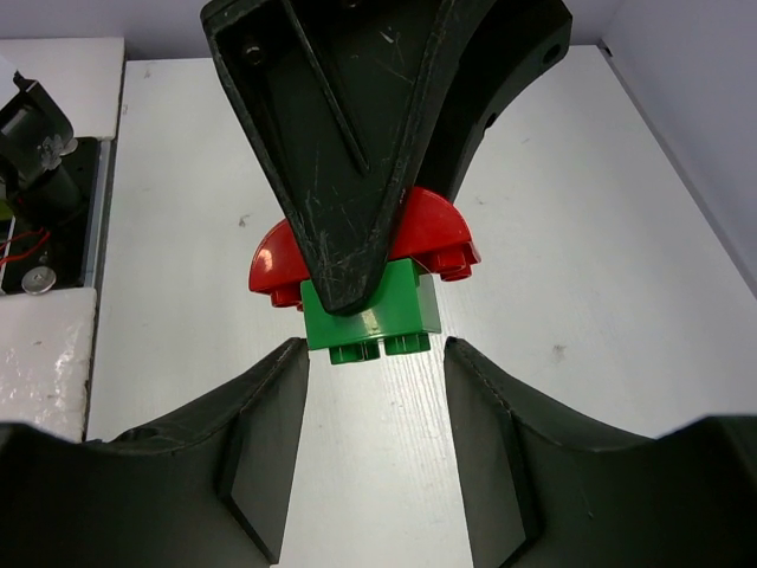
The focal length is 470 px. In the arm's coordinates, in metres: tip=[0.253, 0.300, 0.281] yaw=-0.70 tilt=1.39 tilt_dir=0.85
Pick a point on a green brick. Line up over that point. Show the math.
Green brick: at (400, 314)
Where the gripper would land: (374, 347)
Error right in the image ≈ 0.002 m
Error up in the image ≈ -0.006 m, after correcting for the viewing angle (in raw pixels, the point is above the landing spot)
Image right, in the arm's axes = (cos(yaw), sin(yaw)) = (cos(-0.70), sin(-0.70)) = (0.765, -0.644)
Image up, in the arm's axes = (-sin(yaw), cos(yaw)) = (0.644, 0.765)
Move = error right × image right + error up × image up = 0.002 × (0.765, -0.644) + (-0.006) × (0.644, 0.765) = (-0.002, -0.006) m
New position = tip + move = (0.253, 0.300) + (-0.002, -0.006) = (0.251, 0.294) m
Distance to move = √((-0.002)² + (-0.006)²) = 0.006 m
Already lined up (within 0.02 m)? 0.006 < 0.02, so yes
